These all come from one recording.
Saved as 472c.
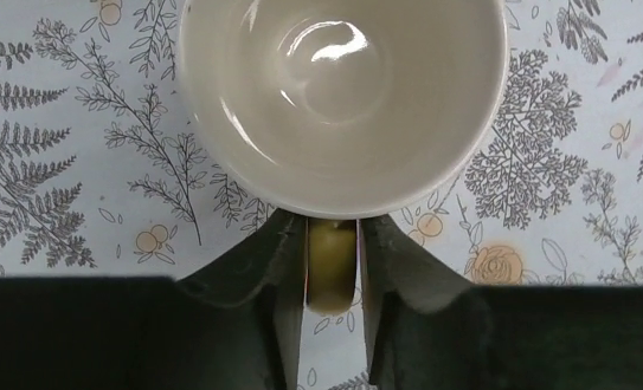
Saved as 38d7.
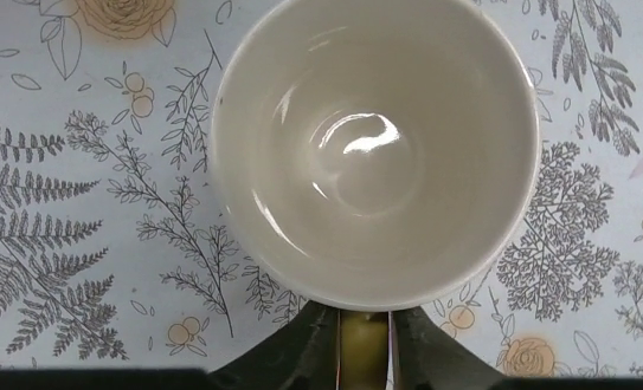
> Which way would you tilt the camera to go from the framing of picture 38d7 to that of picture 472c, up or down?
Down.
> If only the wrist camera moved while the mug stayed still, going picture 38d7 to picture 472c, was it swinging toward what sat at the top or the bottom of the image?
The bottom.
